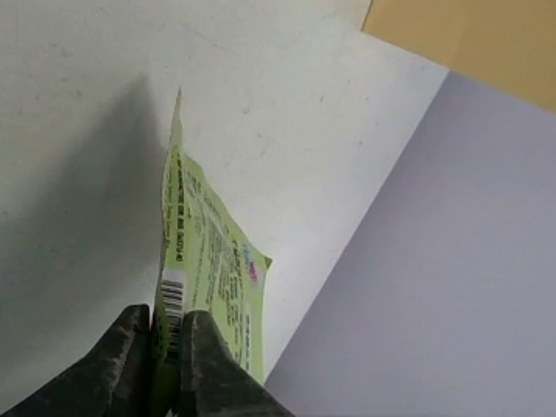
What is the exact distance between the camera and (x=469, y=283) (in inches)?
25.17

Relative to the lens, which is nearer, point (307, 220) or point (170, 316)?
point (170, 316)

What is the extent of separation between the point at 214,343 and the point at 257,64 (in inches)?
4.62

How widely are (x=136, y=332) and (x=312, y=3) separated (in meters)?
0.144

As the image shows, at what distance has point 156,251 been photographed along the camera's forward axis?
212mm

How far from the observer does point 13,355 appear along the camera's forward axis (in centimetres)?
16.1

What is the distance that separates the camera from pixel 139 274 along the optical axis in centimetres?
21.0

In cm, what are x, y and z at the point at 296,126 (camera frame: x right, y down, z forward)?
(0.7, -3.6, 27.8)

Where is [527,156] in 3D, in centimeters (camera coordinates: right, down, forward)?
(23.2, -4.8, 61.7)

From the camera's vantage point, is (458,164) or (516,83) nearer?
(516,83)

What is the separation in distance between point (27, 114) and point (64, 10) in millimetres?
22

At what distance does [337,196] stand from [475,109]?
249mm

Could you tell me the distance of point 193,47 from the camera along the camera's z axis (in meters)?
0.163

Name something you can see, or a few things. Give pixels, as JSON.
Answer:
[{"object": "green packet", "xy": [211, 248]}]

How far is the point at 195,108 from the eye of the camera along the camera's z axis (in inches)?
7.15

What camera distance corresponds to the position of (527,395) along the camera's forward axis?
63.2cm

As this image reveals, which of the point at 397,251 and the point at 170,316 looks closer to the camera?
the point at 170,316

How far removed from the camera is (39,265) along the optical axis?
150mm
